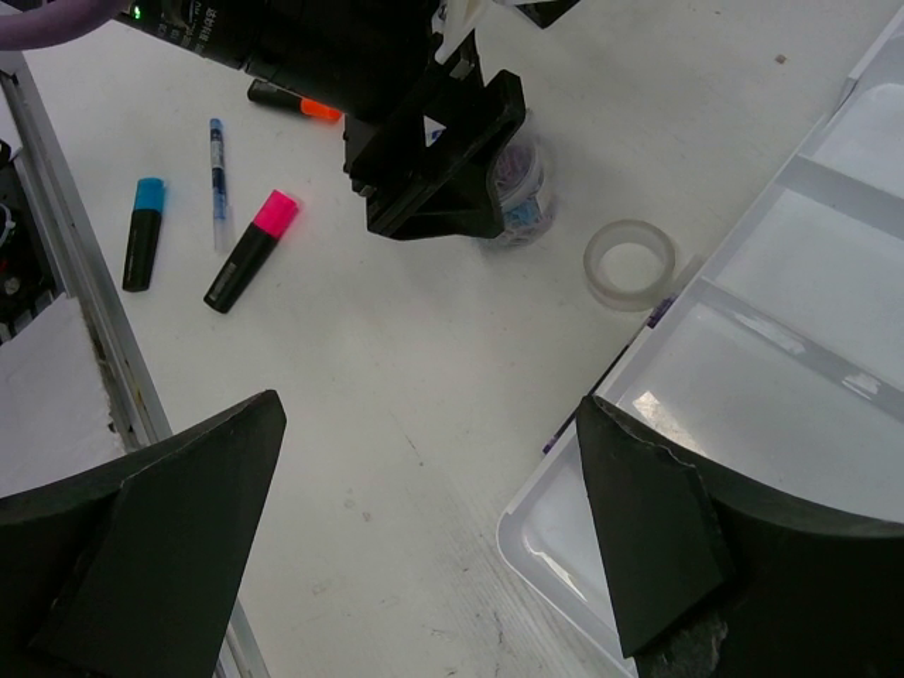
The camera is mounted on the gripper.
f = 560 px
Which half of a non-mirrored copy of this photo contains the tape roll, right or left? Format: JSON

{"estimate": "right"}

From the viewpoint of someone looking back toward the camera, is the tape roll on their left or right? Format: JSON

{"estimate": "left"}

